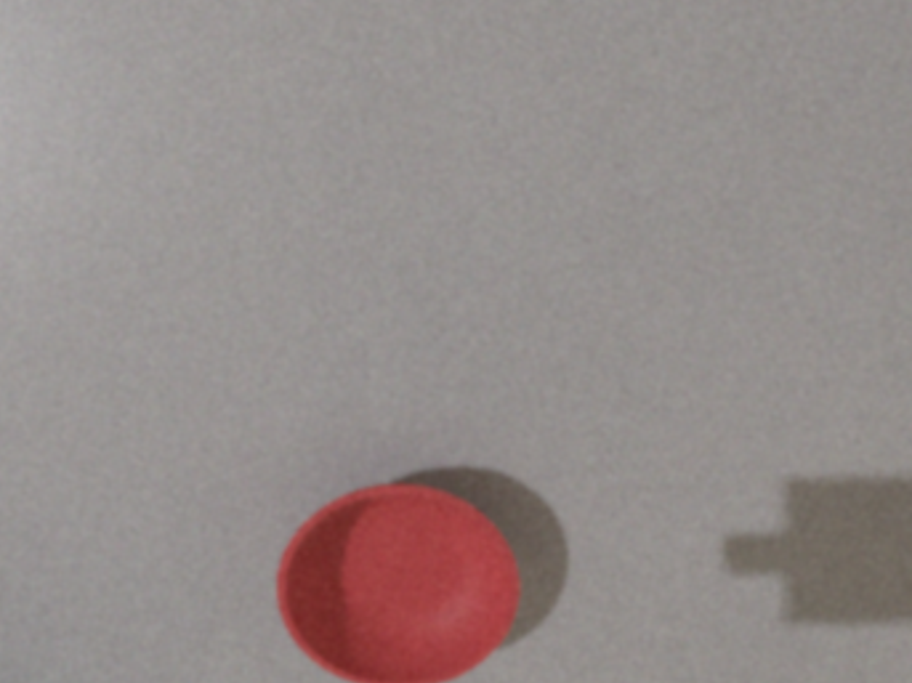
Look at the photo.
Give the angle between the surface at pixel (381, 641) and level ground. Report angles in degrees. 46
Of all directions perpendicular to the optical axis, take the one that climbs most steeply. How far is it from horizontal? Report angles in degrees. 15
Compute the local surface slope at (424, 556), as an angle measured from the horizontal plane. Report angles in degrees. 0
